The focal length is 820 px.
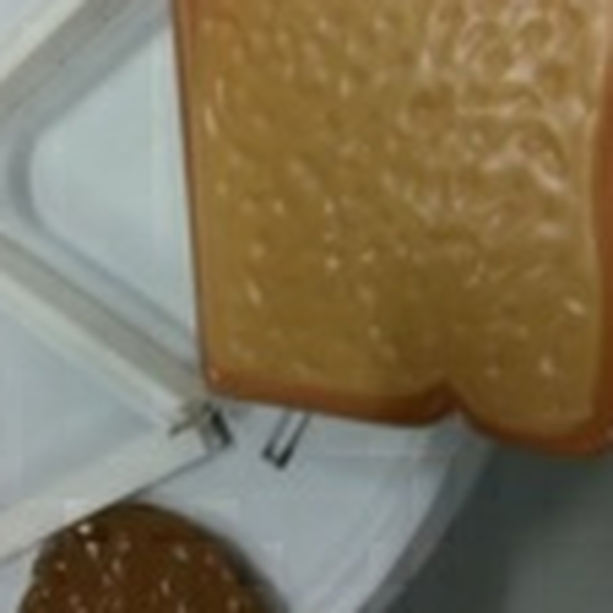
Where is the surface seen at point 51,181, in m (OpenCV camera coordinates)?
(-0.056, -0.027, 0.184)

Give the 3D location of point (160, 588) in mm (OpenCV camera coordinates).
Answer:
(-32, 63, 183)

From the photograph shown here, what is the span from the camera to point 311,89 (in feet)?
0.454

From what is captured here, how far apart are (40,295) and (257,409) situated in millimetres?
50

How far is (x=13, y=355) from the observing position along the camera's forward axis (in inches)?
7.79

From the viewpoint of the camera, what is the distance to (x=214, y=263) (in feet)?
0.514

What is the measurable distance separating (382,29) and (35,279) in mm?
89

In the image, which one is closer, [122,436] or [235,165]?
[235,165]

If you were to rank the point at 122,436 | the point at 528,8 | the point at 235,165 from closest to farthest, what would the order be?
the point at 528,8
the point at 235,165
the point at 122,436

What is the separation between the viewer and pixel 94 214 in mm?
180

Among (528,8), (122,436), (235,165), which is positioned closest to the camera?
(528,8)

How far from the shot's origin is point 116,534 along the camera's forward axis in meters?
0.188

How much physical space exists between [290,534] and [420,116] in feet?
0.307

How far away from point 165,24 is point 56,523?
11.3 centimetres

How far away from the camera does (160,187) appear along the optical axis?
0.568 feet

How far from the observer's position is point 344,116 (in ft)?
0.445

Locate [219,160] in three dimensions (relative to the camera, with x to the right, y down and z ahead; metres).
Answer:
(-0.016, -0.027, 0.152)

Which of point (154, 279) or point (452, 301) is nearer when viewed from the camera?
point (452, 301)

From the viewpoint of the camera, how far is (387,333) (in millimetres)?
137

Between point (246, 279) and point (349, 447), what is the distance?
0.135ft

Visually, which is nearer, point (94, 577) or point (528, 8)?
point (528, 8)

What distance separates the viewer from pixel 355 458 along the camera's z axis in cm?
16.5
